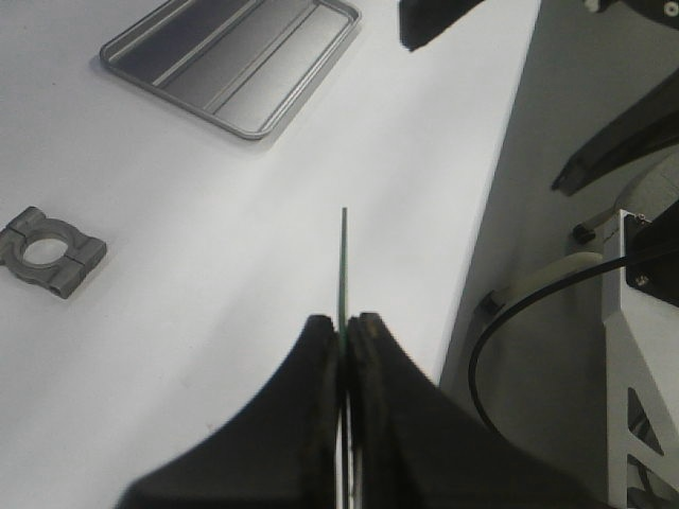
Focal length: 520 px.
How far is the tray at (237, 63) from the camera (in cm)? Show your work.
Real span ≈ 18.4 cm
Opposite edges: (109, 69), (326, 69)
Apparent span = 326 − 109 = 217 px
Distance from the camera = focal length × real span ÷ apparent span = 520 × 18.4 ÷ 217 = 44.1 cm
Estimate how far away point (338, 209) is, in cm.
38.8
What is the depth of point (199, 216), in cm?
35.2
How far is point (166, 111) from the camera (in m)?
0.400
